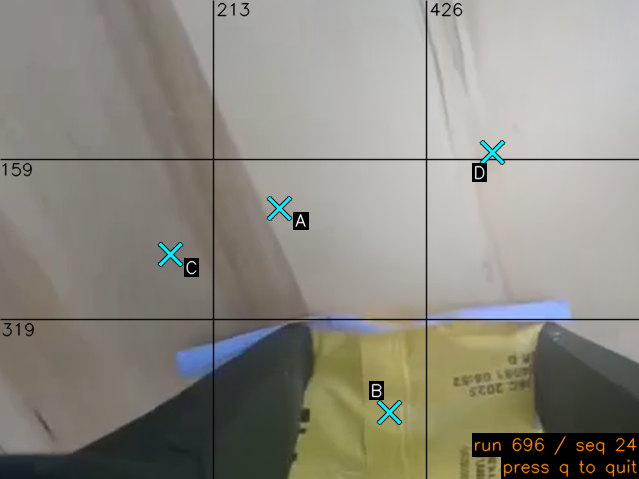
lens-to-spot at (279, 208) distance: 9.1 cm
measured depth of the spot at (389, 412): 9.5 cm
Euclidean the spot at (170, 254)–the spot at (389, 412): 4.8 cm
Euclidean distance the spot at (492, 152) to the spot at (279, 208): 3.7 cm
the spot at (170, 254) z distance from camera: 9.4 cm
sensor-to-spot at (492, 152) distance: 8.6 cm
